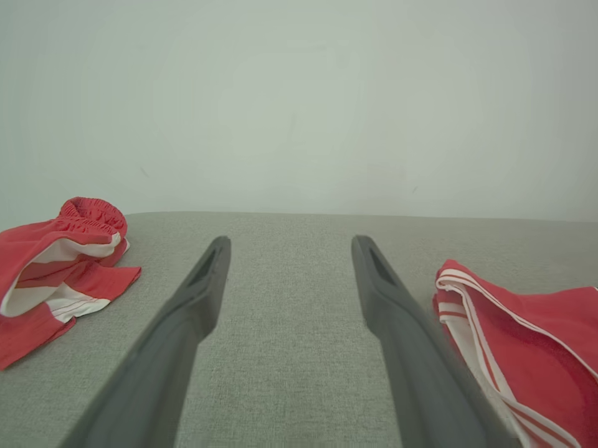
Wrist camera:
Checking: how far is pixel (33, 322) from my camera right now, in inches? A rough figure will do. The depth is 9 in.
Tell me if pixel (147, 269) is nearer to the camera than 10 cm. no
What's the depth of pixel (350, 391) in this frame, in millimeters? I'd say 208 mm.
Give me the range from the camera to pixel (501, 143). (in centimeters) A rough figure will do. That's 62 cm.
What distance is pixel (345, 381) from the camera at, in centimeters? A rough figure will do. 21 cm.
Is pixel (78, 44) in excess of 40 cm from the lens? yes
